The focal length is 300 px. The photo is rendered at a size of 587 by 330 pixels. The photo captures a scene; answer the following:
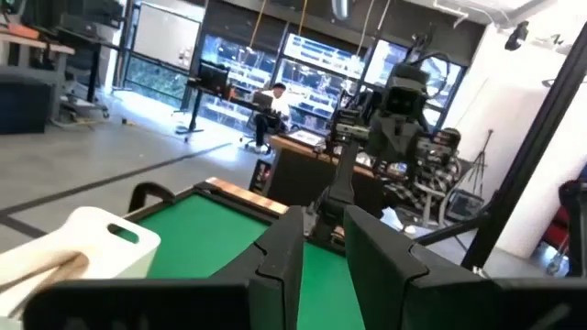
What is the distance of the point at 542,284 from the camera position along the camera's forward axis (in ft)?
0.12

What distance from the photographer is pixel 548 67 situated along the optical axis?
14.779 feet

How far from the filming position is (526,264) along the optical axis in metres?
4.10

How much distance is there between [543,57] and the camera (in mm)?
4513

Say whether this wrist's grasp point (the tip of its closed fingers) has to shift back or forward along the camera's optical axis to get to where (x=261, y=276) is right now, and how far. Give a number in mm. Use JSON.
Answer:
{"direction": "back", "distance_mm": 50}

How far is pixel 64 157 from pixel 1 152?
0.41 meters

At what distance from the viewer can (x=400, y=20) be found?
4.87 metres

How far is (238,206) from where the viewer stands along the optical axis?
825 mm

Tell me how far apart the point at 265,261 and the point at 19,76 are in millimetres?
3798

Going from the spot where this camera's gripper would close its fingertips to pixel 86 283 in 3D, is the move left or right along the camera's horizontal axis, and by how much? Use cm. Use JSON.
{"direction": "left", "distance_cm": 3.5}

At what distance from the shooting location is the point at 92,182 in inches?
94.55

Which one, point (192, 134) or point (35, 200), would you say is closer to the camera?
point (35, 200)

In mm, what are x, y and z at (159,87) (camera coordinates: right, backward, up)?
(-2396, -5162, 1406)

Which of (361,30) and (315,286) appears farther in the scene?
(361,30)

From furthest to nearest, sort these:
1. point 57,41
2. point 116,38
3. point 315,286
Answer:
point 116,38 → point 57,41 → point 315,286

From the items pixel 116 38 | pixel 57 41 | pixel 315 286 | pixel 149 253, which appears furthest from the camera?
pixel 116 38

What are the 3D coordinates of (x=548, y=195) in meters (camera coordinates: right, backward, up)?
(3.664, -4.269, -0.402)

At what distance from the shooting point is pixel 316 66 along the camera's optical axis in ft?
16.48

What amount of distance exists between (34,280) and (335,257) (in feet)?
1.91

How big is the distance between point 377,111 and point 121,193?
98.10 inches

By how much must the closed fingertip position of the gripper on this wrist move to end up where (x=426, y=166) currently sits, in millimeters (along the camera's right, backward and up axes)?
(187, -342, 22)

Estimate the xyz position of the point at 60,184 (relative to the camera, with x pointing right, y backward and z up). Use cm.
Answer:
(-179.1, -223.7, -12.7)

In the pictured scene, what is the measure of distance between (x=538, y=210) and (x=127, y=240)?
5452 millimetres

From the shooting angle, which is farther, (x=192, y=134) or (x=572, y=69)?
(x=192, y=134)

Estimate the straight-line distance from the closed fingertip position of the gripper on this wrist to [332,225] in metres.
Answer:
0.69

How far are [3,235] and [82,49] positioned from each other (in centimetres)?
309.6

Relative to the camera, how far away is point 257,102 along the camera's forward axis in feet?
15.52
